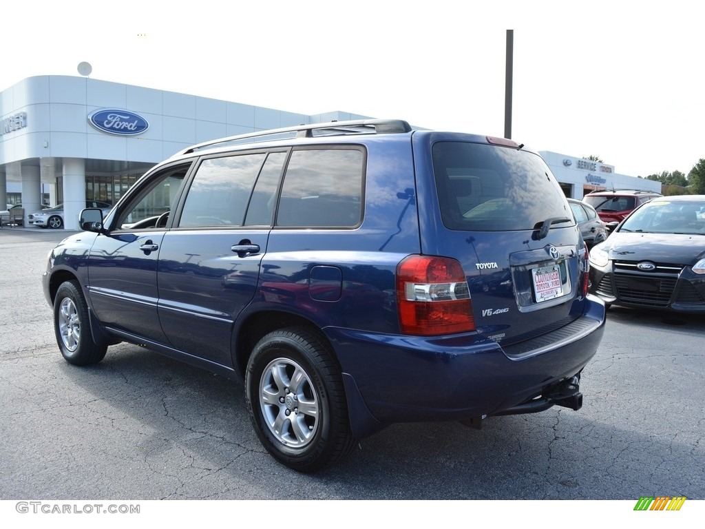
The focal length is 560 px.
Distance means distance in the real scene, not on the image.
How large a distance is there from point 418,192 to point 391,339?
73 cm

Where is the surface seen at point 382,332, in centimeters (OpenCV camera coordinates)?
(14, 33, 271)

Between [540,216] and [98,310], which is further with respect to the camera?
[98,310]

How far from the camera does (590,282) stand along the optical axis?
7.35 meters

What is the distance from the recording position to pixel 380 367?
108 inches

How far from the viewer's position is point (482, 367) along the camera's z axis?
266cm

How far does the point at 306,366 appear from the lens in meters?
3.00

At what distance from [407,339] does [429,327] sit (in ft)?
0.38

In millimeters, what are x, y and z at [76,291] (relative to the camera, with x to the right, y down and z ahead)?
(-2440, 240, 4980)

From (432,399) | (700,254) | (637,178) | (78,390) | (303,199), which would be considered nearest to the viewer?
(432,399)

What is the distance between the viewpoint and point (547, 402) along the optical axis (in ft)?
10.0

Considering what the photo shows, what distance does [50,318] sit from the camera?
7160 millimetres

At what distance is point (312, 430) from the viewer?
9.99 feet

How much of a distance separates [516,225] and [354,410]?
51.7 inches

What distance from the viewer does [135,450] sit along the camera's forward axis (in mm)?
3408

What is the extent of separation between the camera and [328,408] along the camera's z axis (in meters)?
2.91

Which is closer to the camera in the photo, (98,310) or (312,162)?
(312,162)

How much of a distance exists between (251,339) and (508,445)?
1.72 meters

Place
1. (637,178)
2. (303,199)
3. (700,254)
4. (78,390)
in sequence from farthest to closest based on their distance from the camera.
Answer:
(637,178) → (700,254) → (78,390) → (303,199)

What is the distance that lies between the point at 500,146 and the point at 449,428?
73.0 inches

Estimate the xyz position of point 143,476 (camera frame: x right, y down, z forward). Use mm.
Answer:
(-1145, 1160, 3092)

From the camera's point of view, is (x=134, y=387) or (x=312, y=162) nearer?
(x=312, y=162)

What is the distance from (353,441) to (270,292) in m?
0.92
